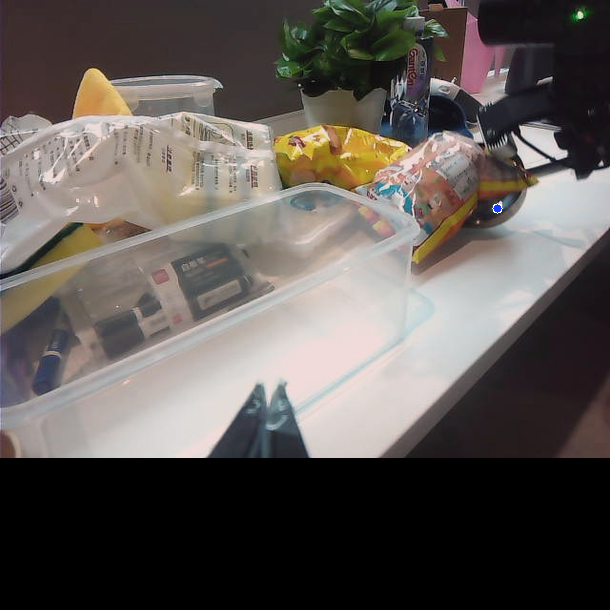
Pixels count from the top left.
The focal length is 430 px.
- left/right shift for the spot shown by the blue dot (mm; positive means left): -208
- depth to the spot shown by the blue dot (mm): 476
